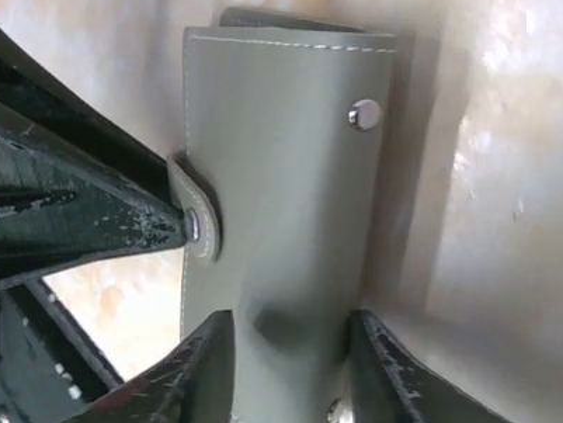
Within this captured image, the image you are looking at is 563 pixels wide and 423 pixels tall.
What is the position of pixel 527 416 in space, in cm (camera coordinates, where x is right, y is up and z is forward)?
(5.2, -4.3, 12.4)

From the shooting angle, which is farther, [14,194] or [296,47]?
[14,194]

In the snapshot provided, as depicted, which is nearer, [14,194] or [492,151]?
[492,151]

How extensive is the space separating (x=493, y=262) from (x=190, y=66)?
9.5cm

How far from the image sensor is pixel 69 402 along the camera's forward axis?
31.2 cm

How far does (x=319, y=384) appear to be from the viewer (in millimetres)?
148

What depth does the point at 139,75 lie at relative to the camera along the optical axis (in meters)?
0.222

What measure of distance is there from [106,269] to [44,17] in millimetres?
115

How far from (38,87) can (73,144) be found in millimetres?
18

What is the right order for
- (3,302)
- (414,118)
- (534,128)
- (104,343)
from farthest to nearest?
(3,302) > (104,343) > (414,118) > (534,128)

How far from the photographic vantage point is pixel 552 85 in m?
0.113

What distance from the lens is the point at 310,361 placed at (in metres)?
0.146

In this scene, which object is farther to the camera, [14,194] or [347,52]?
[14,194]

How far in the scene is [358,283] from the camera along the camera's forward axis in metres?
0.144

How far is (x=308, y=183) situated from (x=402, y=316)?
0.041 meters

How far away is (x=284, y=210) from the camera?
0.469 ft

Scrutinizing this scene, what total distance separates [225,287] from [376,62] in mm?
75

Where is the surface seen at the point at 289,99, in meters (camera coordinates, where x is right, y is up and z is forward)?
(0.002, 0.025, 0.136)

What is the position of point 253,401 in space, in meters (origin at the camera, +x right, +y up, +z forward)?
(-0.008, -0.052, 0.165)

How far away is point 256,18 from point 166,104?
53 millimetres

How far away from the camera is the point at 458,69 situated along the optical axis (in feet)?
0.419

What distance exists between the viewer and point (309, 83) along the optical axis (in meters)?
0.131

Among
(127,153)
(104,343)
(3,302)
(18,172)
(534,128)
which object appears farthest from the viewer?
(3,302)
